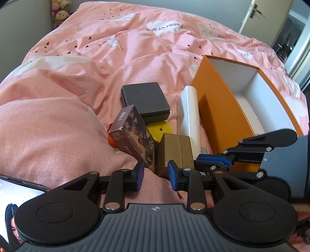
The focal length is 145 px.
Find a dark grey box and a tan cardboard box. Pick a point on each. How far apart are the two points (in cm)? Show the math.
Dark grey box: pixel (145, 98), depth: about 25.2 cm
Tan cardboard box: pixel (175, 151), depth: about 20.5 cm
Gap across the image: about 9.7 cm
Depth gap = 25.2 - 20.5 = 4.7 cm
Straight-line distance = sqrt(gap across the image^2 + depth gap^2) = sqrt(9.7^2 + 4.7^2) = 10.8 cm
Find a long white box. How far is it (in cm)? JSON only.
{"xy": [188, 114], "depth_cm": 25.4}
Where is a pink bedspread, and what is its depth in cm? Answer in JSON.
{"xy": [77, 81], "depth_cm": 22.3}
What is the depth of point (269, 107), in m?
0.32
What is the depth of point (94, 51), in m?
0.37
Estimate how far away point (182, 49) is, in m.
0.47
